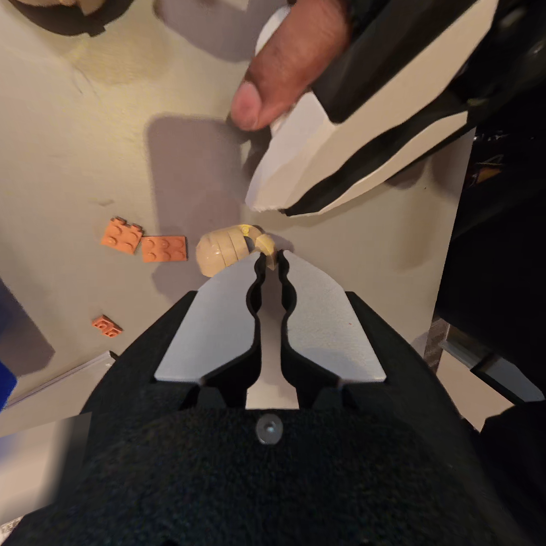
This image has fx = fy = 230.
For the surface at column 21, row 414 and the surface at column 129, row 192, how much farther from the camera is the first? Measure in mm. The distance from the camera to the surface at column 21, row 414 minus the distance to the surface at column 129, row 192 comes out to 33 mm.
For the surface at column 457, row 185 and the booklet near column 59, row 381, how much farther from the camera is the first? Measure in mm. The distance from the camera to the surface at column 457, row 185 minus the distance to the booklet near column 59, row 381 comes out to 57 mm.
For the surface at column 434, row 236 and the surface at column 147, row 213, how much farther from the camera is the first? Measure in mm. The distance from the camera to the surface at column 434, row 236 minus the distance to the surface at column 147, row 213 comes out to 101 mm.
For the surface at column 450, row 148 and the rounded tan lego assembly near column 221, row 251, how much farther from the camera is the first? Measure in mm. The distance from the camera to the surface at column 450, row 148 minus the distance to the rounded tan lego assembly near column 221, row 251 comes out to 50 mm.
